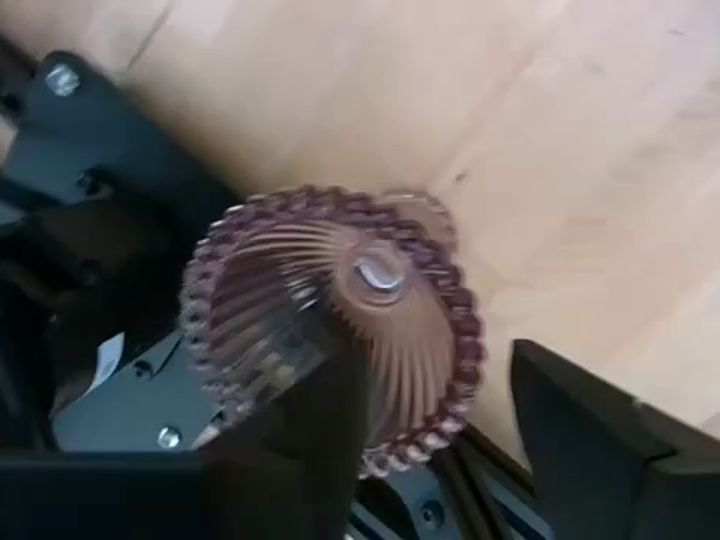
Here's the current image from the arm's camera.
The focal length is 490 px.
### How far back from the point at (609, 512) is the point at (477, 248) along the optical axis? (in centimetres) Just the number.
11

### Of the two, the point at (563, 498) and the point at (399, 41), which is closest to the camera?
point at (563, 498)

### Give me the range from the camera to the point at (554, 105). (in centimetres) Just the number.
15

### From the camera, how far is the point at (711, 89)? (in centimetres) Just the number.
14

